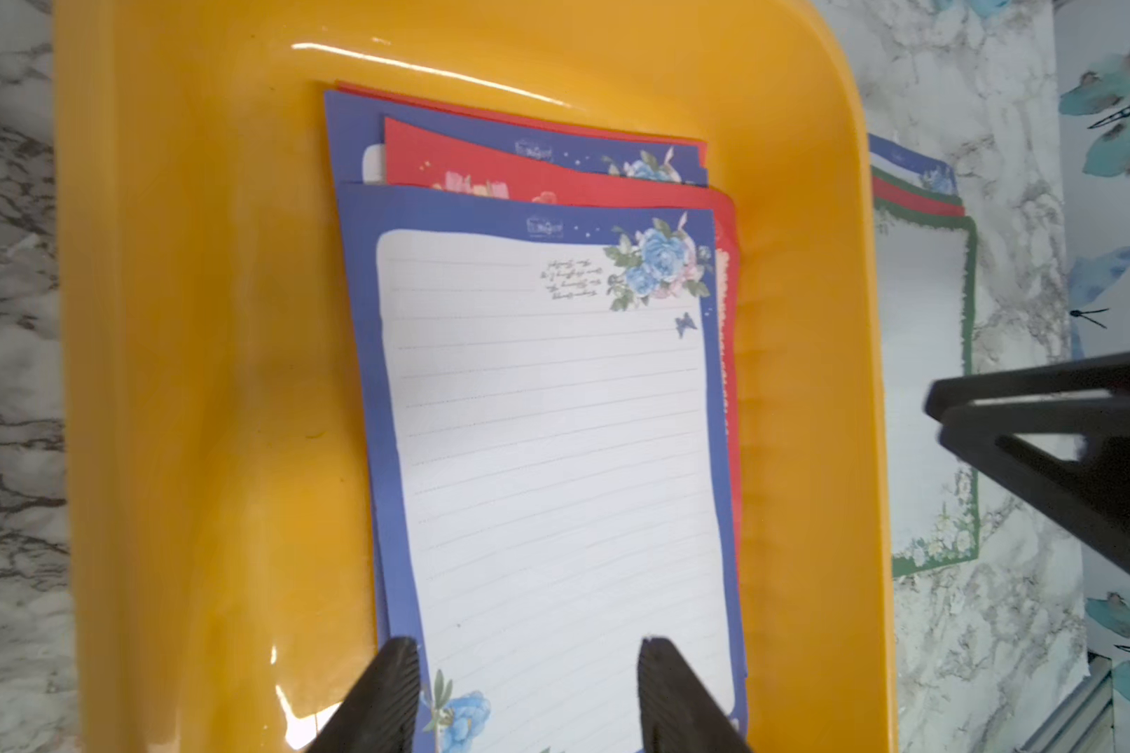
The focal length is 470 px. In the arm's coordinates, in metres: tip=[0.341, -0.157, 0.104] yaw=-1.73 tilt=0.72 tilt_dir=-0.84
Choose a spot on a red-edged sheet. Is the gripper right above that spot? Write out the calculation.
Red-edged sheet: pixel (431, 160)
Spot straight below the gripper: (420, 561)
Offset right in the picture ≈ 0.002 m
Offset up in the picture ≈ 0.129 m
Picture right, in the arm's axes = (cos(yaw), sin(yaw)) = (cos(-1.73), sin(-1.73)) = (-0.159, -0.987)
Picture up, in the arm's axes = (-sin(yaw), cos(yaw)) = (0.987, -0.159)
Move = offset right × picture right + offset up × picture up = 0.002 × (-0.159, -0.987) + 0.129 × (0.987, -0.159) = (0.127, -0.022) m
Goal = tip + move = (0.341, -0.157) + (0.127, -0.022) = (0.468, -0.179) m
Length of the move = √(0.127² + (-0.022)²) = 0.129 m
Lined up (within 0.02 m)? 0.129 ≥ 0.02, so no
